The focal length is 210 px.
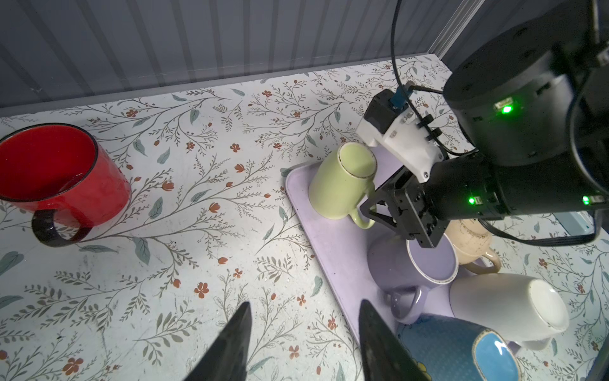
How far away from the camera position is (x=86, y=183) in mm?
219

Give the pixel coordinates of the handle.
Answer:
[363, 223]

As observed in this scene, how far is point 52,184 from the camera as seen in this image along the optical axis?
267 millimetres

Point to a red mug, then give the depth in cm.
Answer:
[62, 175], 27.3 cm

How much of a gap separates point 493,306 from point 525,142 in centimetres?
25.2

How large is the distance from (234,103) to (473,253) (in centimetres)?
45.7

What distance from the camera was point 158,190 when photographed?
312 mm

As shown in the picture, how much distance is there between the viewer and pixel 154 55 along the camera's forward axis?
37.3cm

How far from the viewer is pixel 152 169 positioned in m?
0.322

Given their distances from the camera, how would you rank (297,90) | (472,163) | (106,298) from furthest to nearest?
(297,90) > (106,298) > (472,163)

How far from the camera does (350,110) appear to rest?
483 millimetres

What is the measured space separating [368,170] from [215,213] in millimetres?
225

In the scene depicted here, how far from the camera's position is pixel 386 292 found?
317mm

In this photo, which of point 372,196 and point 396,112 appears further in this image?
point 372,196

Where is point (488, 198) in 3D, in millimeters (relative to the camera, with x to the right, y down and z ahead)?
(148, 6, 173)

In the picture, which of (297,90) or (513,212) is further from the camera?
(297,90)

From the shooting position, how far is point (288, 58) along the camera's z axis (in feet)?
1.650

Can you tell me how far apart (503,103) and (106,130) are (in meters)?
0.473

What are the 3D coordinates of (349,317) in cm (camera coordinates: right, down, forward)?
(6.0, 16.2, 29.2)

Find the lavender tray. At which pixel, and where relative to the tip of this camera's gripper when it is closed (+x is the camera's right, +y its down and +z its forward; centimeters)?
[333, 250], offset (4.4, 3.5, 23.4)
